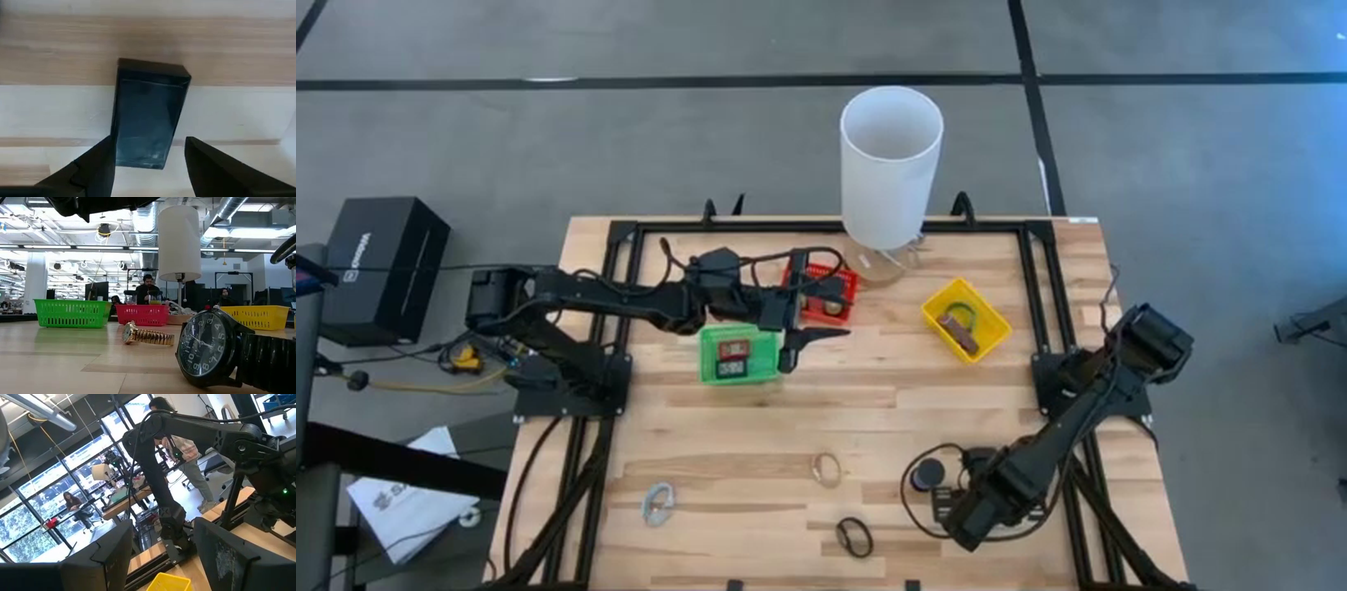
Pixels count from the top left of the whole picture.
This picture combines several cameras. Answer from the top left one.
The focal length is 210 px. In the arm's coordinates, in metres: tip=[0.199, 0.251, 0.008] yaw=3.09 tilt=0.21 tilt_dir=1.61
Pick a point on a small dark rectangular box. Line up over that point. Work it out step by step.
Small dark rectangular box: at (150, 112)
Spot straight below the gripper: (150, 140)
Error right in the picture ≈ -0.001 m
Error up in the picture ≈ 0.018 m
Picture right, in the arm's axes = (cos(yaw), sin(yaw)) = (cos(3.09), sin(3.09)) = (-0.999, 0.052)
Picture up, in the arm's axes = (-sin(yaw), cos(yaw)) = (-0.052, -0.999)
Move = error right · picture right + error up · picture up = -0.001 · (-0.999, 0.052) + 0.018 · (-0.052, -0.999) = (0.000, -0.018) m
New position = tip + move = (0.199, 0.251) + (0.000, -0.018) = (0.199, 0.233) m
Distance to move = √(0.000² + (-0.018)²) = 0.018 m
Lined up to begin with (within 0.02 m)? 0.018 < 0.02, so yes
